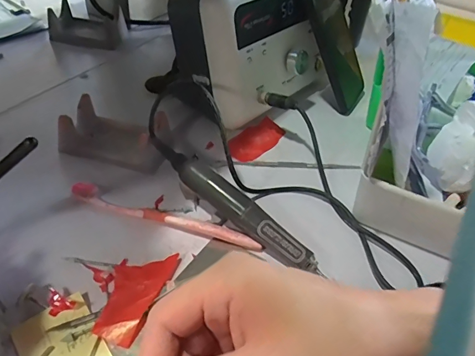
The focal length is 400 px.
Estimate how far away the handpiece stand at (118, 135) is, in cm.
41.7
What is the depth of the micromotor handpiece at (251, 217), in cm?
35.8
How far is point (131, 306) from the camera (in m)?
0.307
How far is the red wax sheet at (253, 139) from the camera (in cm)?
46.4
